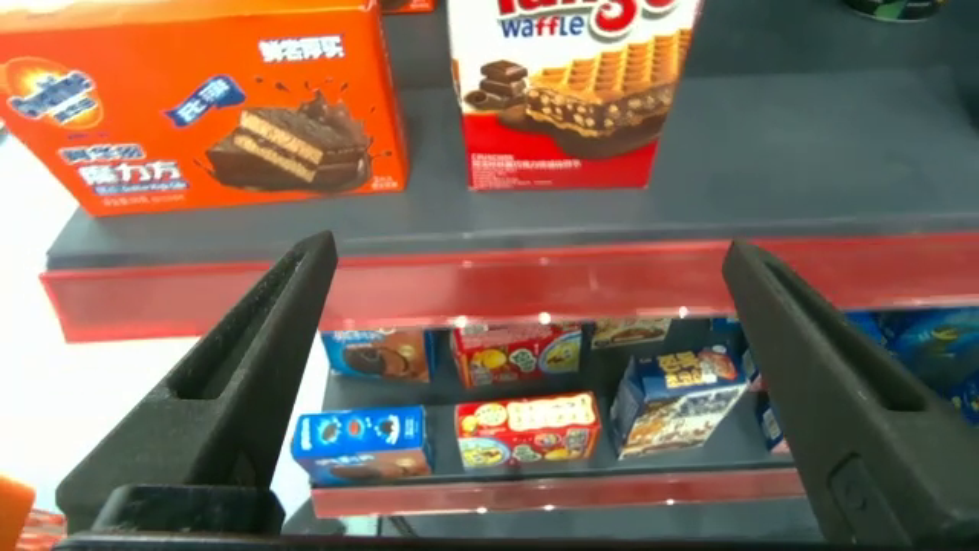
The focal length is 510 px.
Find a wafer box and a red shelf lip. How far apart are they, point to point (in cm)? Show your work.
Wafer box: at (574, 92), depth ≈ 21.5 cm
Red shelf lip: at (153, 291), depth ≈ 24.3 cm
Difference in the image plane ≈ 21.4 cm
Depth difference = 24.3 − 21.5 = 2.8 cm
Distance = √(difference in the image plane² + depth difference²) = √(21.4² + 2.8²) = 21.6 cm
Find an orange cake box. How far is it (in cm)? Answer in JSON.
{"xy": [230, 124], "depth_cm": 22.0}
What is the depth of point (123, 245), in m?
0.243
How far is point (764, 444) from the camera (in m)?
0.524
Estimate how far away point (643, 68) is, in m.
0.208
